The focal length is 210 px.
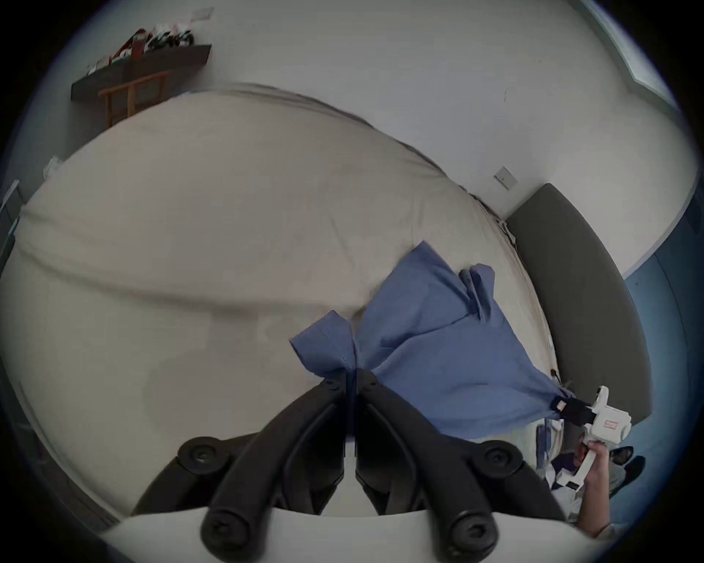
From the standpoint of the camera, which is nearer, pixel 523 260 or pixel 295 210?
pixel 295 210

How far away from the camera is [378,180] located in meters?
0.550

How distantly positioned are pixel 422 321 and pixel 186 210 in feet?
1.322

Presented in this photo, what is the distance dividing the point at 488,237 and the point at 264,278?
950mm

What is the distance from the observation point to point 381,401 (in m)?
0.079

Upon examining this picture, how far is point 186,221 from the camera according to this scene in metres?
0.228

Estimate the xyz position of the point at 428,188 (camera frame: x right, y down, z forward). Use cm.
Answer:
(29.5, -36.7, 72.4)

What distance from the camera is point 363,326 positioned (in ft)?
0.879

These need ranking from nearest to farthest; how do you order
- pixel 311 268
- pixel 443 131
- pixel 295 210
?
pixel 311 268 < pixel 295 210 < pixel 443 131

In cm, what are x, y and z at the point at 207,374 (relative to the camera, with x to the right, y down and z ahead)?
(-14.4, 9.2, 16.1)

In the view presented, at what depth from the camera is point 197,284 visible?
200 mm

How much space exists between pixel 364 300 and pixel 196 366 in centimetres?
23.3

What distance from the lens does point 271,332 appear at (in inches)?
8.56

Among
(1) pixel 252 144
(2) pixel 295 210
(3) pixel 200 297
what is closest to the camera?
(3) pixel 200 297

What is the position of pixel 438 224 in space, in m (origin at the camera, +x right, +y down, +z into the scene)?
(0.260, -0.176, 0.580)

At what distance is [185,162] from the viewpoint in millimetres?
277

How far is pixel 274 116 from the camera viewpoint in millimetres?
537

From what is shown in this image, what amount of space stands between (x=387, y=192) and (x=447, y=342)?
1.346 ft

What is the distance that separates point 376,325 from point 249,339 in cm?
16.2

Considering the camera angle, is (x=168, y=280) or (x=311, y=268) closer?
(x=168, y=280)

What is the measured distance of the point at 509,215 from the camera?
1.182m

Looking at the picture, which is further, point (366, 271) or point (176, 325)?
point (366, 271)

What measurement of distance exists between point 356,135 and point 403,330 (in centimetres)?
81.7
